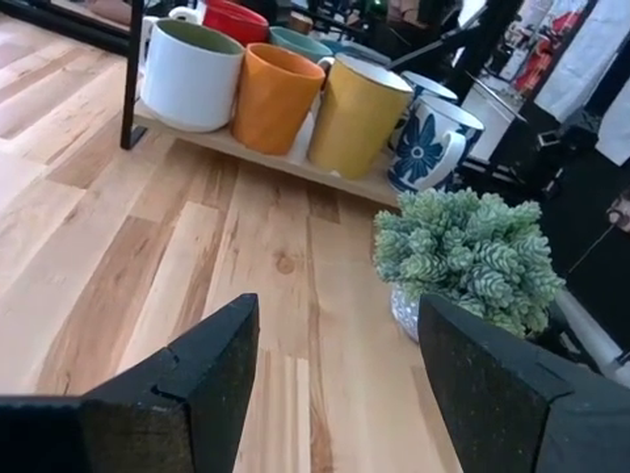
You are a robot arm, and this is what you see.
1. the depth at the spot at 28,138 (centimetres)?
42.5 cm
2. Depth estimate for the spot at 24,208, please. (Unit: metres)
0.349 m
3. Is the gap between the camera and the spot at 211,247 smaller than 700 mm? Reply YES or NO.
YES
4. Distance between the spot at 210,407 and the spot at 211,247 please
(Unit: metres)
0.343 m
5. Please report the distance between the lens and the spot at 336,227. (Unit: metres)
0.510 m
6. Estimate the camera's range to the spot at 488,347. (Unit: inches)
3.0 in
